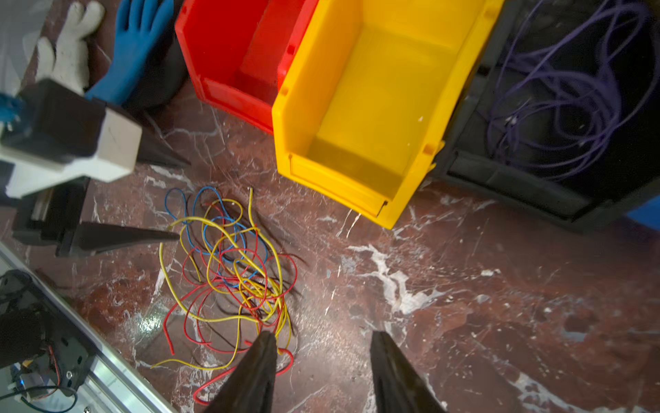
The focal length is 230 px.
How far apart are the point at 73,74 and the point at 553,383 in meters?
0.63

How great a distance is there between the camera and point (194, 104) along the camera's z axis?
0.29 meters

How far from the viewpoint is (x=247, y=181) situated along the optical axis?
27.2 centimetres

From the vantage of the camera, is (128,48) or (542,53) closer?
(542,53)

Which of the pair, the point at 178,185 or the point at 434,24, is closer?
the point at 434,24

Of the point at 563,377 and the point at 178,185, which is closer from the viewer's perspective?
the point at 563,377

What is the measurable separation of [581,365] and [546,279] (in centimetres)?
6.8

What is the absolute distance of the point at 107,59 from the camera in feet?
1.09

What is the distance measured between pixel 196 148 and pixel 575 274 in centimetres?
40.2

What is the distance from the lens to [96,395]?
1.011 ft

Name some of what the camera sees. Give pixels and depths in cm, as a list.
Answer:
- knot [232, 272]: 27.0 cm

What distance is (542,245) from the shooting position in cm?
20.1

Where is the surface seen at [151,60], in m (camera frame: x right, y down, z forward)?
(-0.215, -0.173, 0.292)

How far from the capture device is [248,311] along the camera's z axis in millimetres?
264

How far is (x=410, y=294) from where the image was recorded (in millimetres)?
225

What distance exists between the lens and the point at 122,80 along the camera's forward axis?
10.76 inches

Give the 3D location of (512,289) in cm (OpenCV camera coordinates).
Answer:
(16.8, 6.8, 20.5)

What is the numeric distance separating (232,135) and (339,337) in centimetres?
24.4
